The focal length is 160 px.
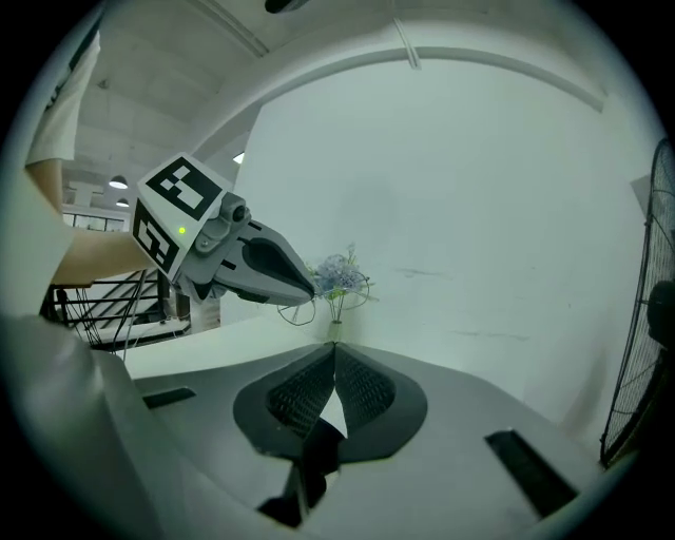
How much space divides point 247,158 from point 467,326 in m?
1.34

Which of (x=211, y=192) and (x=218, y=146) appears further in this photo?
(x=218, y=146)

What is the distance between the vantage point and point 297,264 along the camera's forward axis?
7.36 inches

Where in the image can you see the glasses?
[282,313]

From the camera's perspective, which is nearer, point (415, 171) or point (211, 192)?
point (211, 192)

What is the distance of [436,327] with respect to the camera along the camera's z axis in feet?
1.33

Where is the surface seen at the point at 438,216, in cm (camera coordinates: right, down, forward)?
(29.5, -15.0, 41.0)

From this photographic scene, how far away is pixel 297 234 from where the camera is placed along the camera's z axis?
1.994 ft

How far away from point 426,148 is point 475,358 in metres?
0.68

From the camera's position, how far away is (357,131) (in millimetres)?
512

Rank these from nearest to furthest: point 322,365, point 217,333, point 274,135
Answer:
point 322,365 → point 217,333 → point 274,135

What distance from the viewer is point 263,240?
6.76 inches

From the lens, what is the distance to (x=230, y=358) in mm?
350

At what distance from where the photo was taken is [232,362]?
1.100 ft

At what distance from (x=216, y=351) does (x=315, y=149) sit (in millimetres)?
819

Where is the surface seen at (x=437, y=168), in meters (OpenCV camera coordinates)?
(0.314, -0.313, 0.405)

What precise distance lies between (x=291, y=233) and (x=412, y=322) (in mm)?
541

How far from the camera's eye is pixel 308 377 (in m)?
0.08
